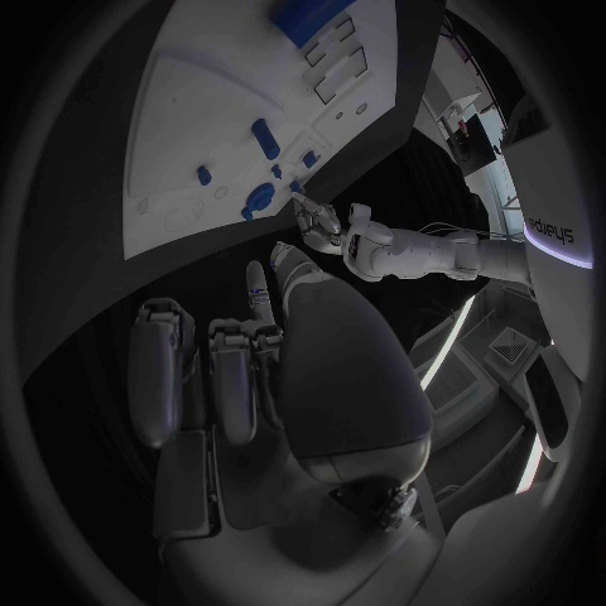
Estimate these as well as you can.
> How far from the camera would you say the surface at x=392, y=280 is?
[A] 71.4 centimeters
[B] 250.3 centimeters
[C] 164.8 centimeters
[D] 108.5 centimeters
[D] 108.5 centimeters
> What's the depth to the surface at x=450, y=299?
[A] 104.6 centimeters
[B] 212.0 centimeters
[A] 104.6 centimeters
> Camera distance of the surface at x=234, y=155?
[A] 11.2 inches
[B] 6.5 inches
[B] 6.5 inches
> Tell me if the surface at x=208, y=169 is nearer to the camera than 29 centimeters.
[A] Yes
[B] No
[A] Yes
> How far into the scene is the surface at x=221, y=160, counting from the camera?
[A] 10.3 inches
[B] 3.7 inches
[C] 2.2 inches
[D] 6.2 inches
[D] 6.2 inches
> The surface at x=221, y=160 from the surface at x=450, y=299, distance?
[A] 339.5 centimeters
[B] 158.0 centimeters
[B] 158.0 centimeters
